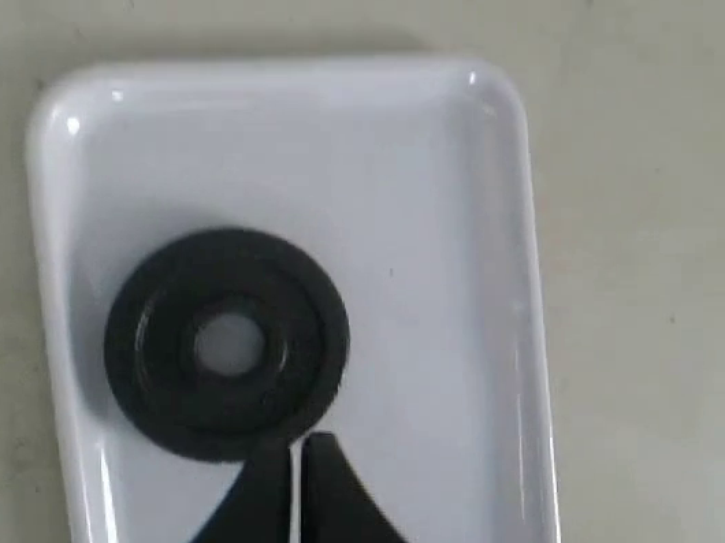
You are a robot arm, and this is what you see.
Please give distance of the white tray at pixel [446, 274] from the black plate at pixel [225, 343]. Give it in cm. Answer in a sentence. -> The black plate lies at a distance from the white tray of about 9.6 centimeters.
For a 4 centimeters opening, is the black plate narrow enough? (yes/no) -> No
